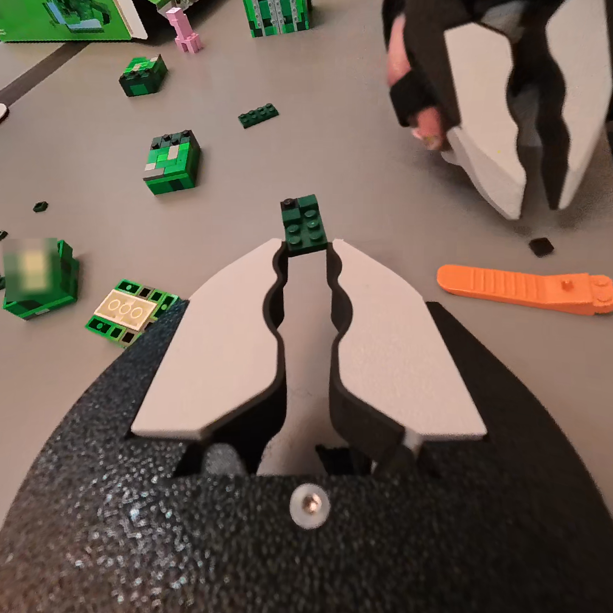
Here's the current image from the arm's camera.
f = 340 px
Which lies at a shorter distance from the camera: point [504, 291] or point [182, 427]? Reply in plain English.
Point [182, 427] is in front.
What's the distance from my viewpoint to point [433, 605]? Reply in plain English.
Somewhere near 45 millimetres.
When you look at this photo, can you tell me which of the two, point [512, 346] or point [529, 543], is positioned farther away from the camera that took it? Reply in plain English.
I'd go with point [512, 346].
Say which is nearer to the lens: point [368, 243] or point [431, 445]. Reply in plain English.
Point [431, 445] is nearer.
Compute the norm of the vector from point [368, 243] to point [433, 605]. Reply in plain English.
Roughly 170 millimetres in a straight line.
What's the as-the-crow-flies distance from point [529, 543] to point [431, 445]? Reply in plain English.
Close to 18 millimetres.
How far from point [512, 346] is point [182, 427]? Reply in plain English.
About 148 millimetres.
